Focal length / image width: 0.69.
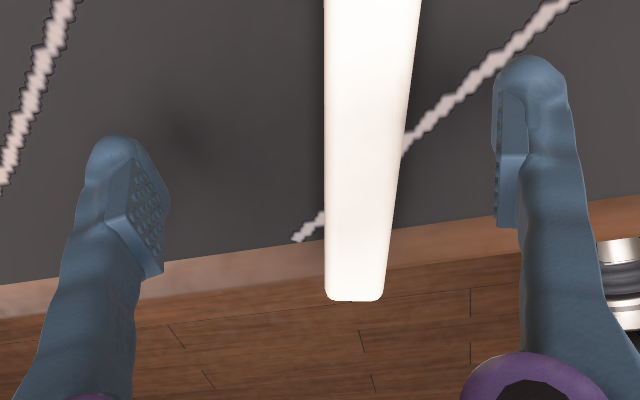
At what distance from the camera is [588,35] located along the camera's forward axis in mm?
143

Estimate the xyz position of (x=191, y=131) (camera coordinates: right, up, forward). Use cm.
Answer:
(-4.9, 2.6, 16.8)

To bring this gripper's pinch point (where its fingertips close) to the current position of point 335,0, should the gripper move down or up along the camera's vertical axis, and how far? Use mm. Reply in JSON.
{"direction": "up", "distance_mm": 36}

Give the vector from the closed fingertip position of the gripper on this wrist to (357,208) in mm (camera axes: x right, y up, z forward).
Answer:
(16, -22, 36)

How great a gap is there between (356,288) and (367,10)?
0.12 m

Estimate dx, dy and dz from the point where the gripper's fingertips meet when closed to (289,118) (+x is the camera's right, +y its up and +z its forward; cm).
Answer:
(-1.0, 1.1, 3.0)

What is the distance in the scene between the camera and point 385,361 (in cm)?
163.1

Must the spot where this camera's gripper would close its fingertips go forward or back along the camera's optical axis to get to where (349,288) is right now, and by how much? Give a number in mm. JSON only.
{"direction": "forward", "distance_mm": 67}

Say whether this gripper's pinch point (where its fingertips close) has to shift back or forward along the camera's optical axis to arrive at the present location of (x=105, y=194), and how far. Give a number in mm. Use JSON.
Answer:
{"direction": "back", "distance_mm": 20}

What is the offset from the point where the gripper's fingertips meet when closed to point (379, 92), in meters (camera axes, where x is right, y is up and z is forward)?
(0.020, 0.015, 0.005)

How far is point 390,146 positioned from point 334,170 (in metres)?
0.02

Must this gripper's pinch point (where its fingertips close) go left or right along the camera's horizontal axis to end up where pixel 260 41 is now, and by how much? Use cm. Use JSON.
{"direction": "left", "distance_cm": 1.8}

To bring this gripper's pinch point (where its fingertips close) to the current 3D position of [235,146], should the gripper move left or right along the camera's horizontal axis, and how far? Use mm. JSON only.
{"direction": "left", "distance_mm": 31}

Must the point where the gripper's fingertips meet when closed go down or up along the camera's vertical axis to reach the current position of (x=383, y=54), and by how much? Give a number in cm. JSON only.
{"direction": "up", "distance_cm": 2.4}

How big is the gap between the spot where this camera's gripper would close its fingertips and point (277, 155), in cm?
4.3

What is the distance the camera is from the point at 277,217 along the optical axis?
7.72 inches

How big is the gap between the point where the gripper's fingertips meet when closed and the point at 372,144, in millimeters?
26

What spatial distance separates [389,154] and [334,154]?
1.9 centimetres

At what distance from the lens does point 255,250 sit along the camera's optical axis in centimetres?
23.9

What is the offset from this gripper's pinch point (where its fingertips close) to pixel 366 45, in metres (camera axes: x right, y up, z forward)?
(0.015, 0.026, -0.005)
